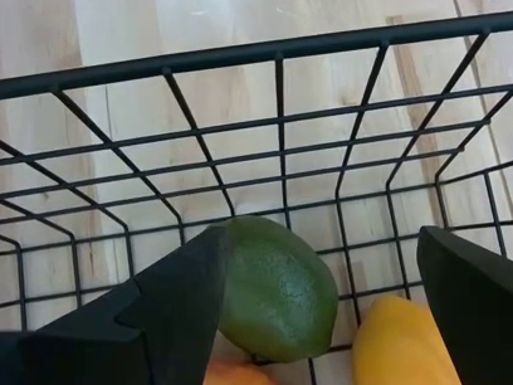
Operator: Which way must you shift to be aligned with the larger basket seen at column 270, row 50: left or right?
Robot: Left
